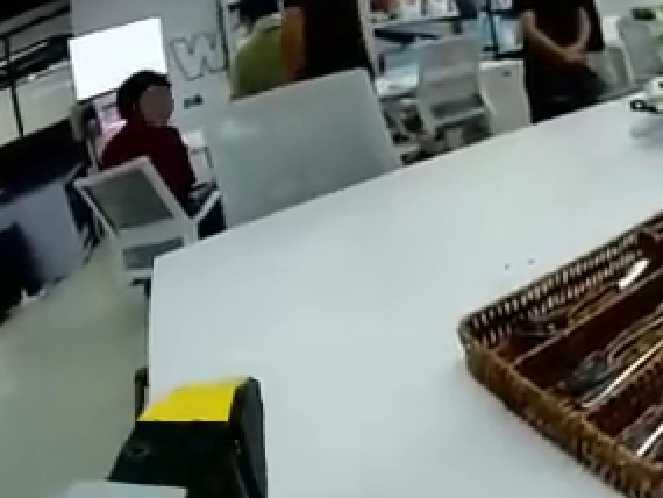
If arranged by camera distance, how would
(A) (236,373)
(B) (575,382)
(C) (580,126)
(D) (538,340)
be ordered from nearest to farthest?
(B) (575,382), (D) (538,340), (A) (236,373), (C) (580,126)

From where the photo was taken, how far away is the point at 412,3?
5.02 meters

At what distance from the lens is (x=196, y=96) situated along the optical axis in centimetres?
505.1

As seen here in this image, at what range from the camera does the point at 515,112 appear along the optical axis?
9.802 feet

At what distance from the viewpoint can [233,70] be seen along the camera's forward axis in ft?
7.42

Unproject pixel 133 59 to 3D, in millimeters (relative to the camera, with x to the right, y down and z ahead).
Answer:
(-1281, -1027, 2665)

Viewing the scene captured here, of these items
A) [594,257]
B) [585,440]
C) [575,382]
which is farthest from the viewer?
[594,257]

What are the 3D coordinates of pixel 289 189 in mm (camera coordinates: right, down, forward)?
(-100, -133, 1150)

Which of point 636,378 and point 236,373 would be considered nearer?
point 636,378

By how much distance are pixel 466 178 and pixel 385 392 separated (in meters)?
0.63

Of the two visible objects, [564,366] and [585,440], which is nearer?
[585,440]

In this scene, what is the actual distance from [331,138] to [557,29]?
4.588ft

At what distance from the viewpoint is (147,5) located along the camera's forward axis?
4616mm

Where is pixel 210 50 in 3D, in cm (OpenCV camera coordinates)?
(-143.8, -200.7, 493.8)

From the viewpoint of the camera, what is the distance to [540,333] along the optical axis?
43.4cm

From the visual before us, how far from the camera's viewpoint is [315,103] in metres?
1.16

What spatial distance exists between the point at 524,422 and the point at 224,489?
0.35 m

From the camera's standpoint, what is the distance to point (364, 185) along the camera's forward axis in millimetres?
1135

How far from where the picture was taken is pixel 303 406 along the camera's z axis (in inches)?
19.17

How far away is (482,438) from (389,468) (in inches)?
3.19

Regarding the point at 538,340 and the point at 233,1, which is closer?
the point at 538,340

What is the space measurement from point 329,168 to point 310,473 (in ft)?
2.82

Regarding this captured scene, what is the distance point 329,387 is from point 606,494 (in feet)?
0.96
